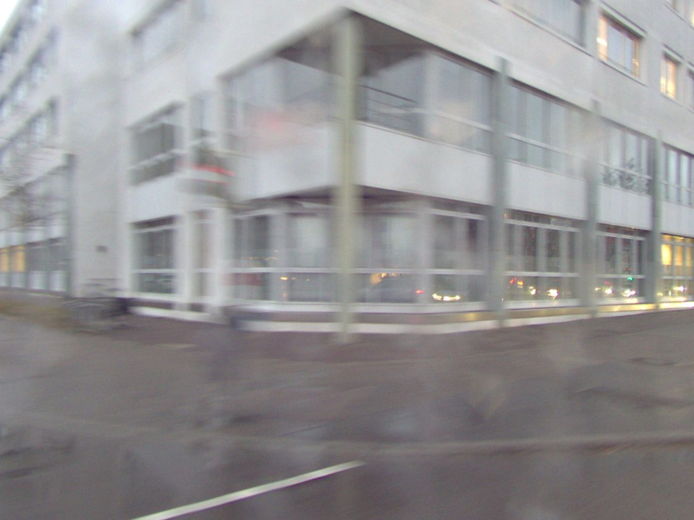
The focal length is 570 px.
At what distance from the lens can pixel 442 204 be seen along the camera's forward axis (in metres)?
17.2

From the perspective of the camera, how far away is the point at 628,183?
81.9 ft

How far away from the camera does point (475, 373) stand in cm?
888

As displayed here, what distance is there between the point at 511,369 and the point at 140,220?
53.6ft

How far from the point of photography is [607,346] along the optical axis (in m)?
11.9

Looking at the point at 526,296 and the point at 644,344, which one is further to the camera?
the point at 526,296

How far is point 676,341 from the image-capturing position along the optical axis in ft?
41.6

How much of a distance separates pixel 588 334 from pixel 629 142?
1028 cm

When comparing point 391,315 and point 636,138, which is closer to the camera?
point 391,315

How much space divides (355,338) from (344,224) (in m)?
2.33

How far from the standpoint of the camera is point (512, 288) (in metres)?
16.5

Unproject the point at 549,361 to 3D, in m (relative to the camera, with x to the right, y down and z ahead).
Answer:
(3.52, 1.70, 9.93)

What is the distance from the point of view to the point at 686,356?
10.9 metres

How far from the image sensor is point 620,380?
8.38m

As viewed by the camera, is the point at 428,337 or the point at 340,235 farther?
the point at 428,337

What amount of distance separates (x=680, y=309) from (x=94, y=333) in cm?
2089

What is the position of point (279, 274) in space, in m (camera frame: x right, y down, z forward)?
(-1.69, 0.36, 14.12)

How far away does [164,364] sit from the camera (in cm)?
941

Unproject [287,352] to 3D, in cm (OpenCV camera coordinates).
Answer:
(-115, 171, 1081)

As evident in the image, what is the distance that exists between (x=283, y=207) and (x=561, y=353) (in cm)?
718

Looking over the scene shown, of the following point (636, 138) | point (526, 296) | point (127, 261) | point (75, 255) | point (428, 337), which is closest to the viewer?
point (428, 337)

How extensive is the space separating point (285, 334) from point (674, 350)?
26.8 ft

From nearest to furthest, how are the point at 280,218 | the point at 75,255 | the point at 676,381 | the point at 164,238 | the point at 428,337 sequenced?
the point at 676,381 → the point at 428,337 → the point at 280,218 → the point at 164,238 → the point at 75,255
